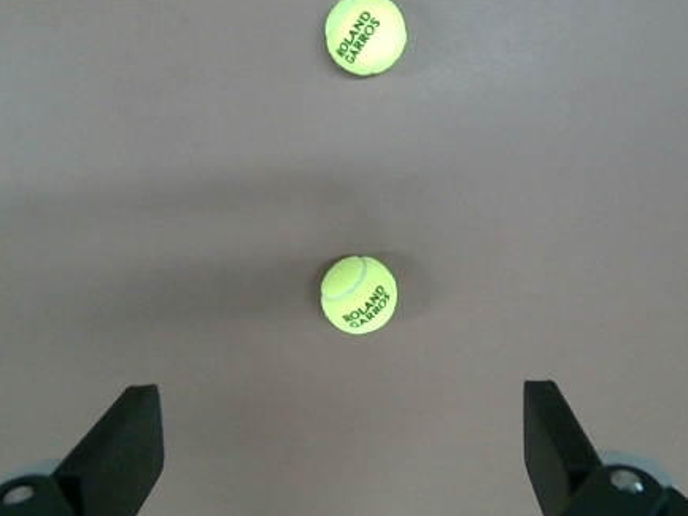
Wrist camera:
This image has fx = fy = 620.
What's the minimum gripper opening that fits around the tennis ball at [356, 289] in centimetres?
around 6.4 centimeters

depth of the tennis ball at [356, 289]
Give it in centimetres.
around 51.6 centimeters

